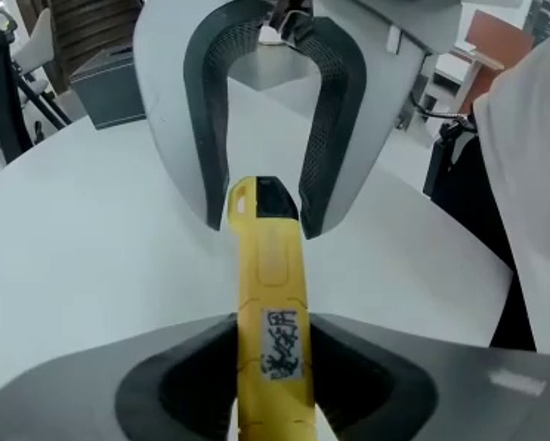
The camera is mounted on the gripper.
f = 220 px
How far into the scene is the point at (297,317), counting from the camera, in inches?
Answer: 3.2
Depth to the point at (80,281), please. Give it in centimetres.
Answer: 15.5
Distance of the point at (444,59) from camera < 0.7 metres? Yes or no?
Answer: no
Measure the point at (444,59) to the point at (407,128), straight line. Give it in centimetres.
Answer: 63.2
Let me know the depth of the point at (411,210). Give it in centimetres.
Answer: 19.9
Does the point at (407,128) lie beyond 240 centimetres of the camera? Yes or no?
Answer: no
